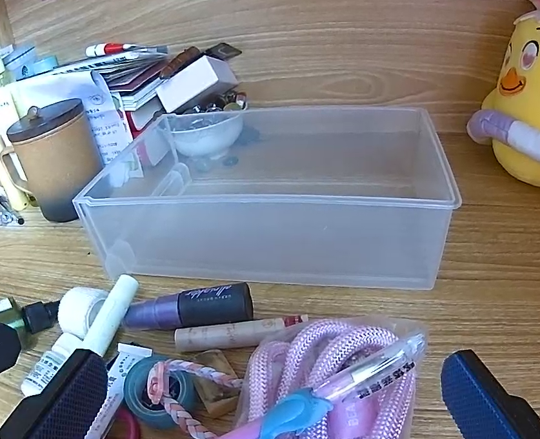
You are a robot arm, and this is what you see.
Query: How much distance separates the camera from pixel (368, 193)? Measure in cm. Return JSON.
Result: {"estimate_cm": 36.0}
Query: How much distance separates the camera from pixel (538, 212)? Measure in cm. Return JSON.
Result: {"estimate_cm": 30.5}
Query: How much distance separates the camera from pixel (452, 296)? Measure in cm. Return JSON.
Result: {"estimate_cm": 24.5}
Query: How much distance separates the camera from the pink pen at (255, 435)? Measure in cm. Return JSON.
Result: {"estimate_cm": 14.6}
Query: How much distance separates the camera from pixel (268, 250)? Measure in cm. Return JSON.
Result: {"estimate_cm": 25.9}
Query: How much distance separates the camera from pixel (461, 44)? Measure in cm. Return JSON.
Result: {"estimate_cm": 38.5}
